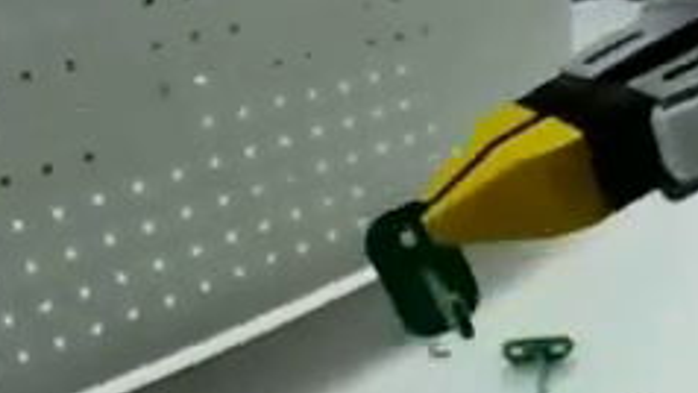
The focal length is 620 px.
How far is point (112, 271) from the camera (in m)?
0.33
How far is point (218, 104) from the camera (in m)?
0.36
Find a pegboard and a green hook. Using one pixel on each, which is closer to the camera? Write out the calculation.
Pegboard: pixel (77, 54), depth ~ 29.4 cm
Green hook: pixel (423, 274), depth ~ 17.1 cm
Compare the depths: 17.1 < 29.4
Answer: green hook
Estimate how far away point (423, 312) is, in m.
0.17
